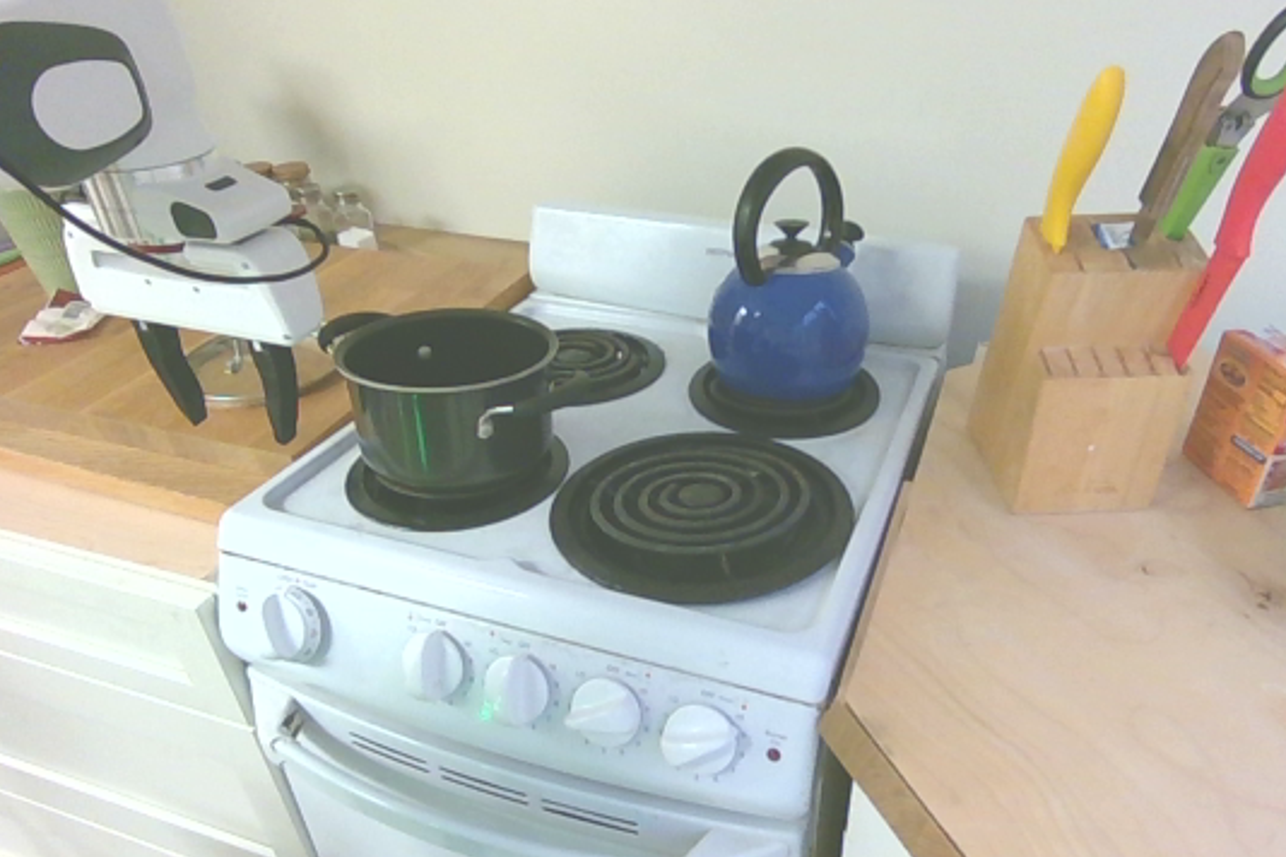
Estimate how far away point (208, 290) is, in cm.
65.7
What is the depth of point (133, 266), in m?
0.673
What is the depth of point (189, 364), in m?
0.742
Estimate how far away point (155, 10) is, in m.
0.576
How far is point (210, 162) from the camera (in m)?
0.631
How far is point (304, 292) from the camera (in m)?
0.656
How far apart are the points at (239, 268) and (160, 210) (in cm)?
5.6
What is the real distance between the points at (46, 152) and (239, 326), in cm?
17.0
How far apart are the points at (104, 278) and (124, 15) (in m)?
0.203
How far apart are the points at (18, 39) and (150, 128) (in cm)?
9.8
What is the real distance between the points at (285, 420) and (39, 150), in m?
0.256
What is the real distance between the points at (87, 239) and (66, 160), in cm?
17.0
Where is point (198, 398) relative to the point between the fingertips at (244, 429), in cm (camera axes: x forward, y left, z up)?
0.1, 3.7, 2.5
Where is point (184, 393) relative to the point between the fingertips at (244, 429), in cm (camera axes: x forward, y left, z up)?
-1.3, 4.1, 2.8
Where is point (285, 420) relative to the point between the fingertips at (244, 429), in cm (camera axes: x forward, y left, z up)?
-2.9, -4.6, 0.5
